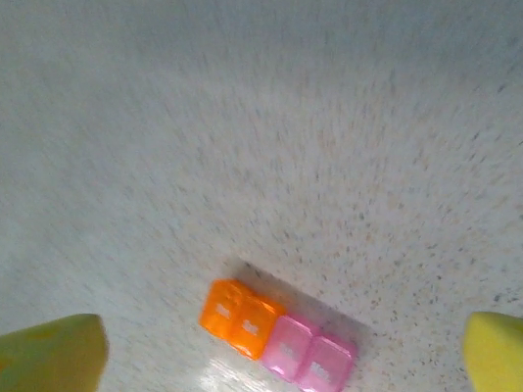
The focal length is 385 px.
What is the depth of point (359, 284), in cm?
27.0
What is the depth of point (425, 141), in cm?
26.5
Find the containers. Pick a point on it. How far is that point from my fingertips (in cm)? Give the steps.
Where the fingertips would meet: at (283, 332), depth ≈ 9.3 cm
Containers: at (276, 341), depth ≈ 26.5 cm
Ahead = object depth - fingertip depth = 26.5 - 9.3 = 17.2 cm
Right of the fingertips ≈ -0.2 cm
Down from the fingertips ≈ 7.0 cm
Straight-line distance = √(ahead² + right² + down²) = √(17.2² + (-0.2)² + 7.0²) = 18.6 cm
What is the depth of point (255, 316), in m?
0.27
